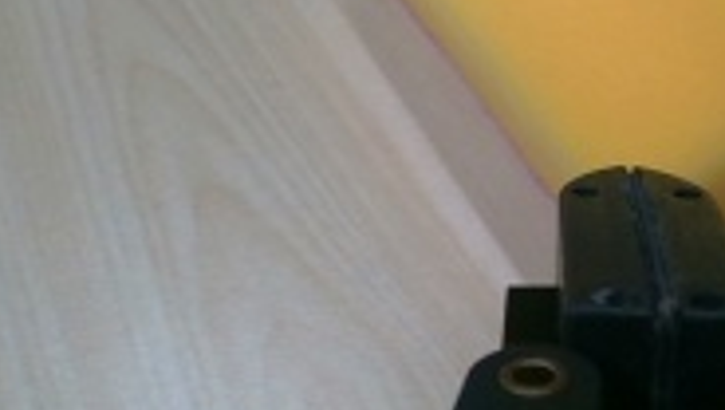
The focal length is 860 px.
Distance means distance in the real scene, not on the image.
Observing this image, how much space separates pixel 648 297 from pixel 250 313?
107mm

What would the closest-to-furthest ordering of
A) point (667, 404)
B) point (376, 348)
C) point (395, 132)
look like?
point (667, 404) → point (376, 348) → point (395, 132)

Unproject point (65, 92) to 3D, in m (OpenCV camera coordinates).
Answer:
(-0.067, -0.026, 0.216)

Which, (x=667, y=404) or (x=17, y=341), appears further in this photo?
(x=17, y=341)

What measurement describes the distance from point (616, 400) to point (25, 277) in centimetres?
14.8

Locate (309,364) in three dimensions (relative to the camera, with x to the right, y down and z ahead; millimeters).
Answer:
(-9, 29, 160)

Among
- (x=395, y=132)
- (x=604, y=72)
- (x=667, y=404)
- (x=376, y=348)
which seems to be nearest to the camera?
(x=667, y=404)

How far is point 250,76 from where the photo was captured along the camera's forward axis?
19.8cm

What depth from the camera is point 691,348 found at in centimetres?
7.1

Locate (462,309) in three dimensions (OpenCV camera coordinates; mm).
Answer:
(18, 19, 154)

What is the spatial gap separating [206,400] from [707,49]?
0.107 meters

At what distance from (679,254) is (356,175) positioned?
0.103m

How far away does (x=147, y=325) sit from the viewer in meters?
0.176

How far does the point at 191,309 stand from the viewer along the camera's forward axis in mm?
175

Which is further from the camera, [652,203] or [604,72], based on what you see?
[604,72]

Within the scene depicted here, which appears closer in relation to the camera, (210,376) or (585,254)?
(585,254)

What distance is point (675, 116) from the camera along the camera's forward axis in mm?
123

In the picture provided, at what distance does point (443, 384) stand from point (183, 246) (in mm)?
63

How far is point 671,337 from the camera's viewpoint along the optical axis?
0.071 meters

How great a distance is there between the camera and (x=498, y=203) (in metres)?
0.162

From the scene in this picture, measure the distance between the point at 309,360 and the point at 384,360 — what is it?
1.4 centimetres

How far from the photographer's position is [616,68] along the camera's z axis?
5.13 inches

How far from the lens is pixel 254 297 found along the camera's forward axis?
17.1 cm
